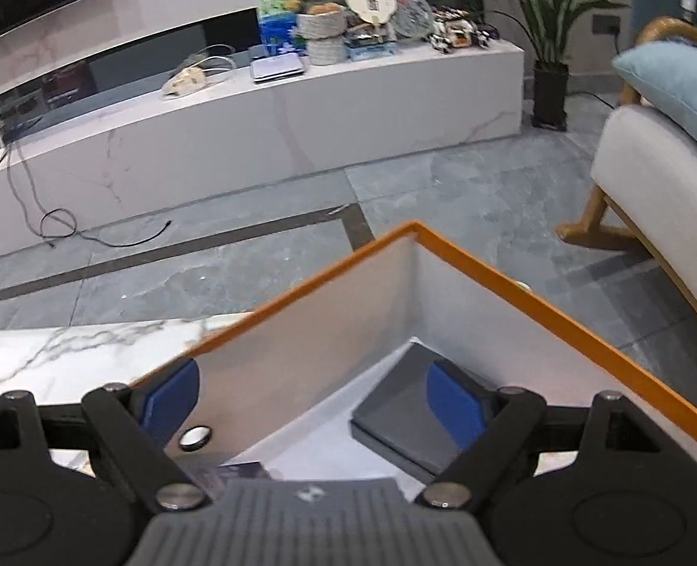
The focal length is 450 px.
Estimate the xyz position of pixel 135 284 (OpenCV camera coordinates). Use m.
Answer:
(-0.534, 0.008, 1.051)

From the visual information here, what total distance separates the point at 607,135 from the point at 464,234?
0.456 m

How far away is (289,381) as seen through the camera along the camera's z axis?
28.0 centimetres

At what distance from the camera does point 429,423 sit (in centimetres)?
26.0

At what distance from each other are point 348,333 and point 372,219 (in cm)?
86.9

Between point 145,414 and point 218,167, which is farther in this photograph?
point 218,167

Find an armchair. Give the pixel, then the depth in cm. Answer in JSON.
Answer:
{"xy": [685, 188], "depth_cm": 50.1}

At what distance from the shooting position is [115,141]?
110.4cm

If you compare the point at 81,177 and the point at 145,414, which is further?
the point at 81,177

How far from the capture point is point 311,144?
1258 millimetres

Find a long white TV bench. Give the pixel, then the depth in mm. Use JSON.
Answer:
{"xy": [261, 123], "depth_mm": 1182}

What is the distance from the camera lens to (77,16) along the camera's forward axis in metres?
1.025

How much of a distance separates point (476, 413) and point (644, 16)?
210.8cm

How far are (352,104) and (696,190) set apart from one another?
945mm

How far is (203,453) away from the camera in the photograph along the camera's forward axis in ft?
0.871

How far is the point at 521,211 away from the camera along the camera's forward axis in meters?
1.100

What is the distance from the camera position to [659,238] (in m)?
0.575

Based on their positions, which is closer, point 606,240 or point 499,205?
point 606,240

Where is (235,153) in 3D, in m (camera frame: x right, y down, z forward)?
(-0.319, -0.367, 1.220)
